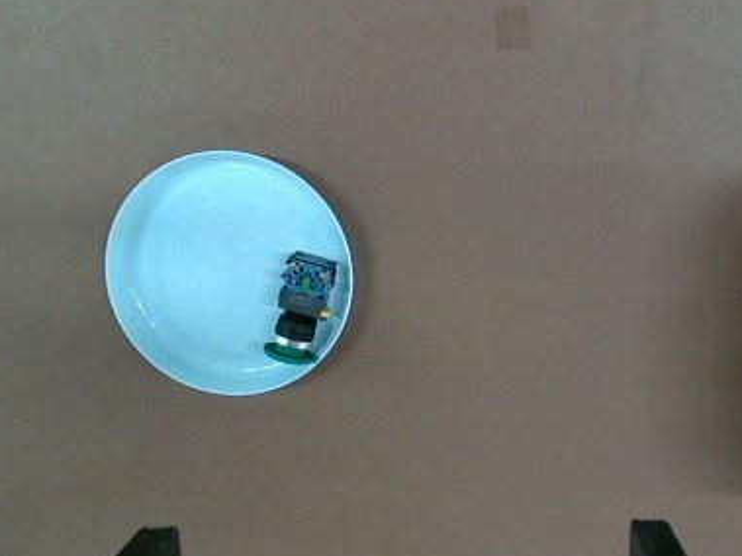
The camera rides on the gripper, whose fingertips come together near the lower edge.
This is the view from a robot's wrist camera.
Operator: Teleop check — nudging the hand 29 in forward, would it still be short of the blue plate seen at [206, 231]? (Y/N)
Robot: N
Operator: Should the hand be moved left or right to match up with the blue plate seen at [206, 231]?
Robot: left
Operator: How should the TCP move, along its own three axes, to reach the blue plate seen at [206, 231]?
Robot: left by 7.1 in / up by 1.6 in / forward by 16.1 in
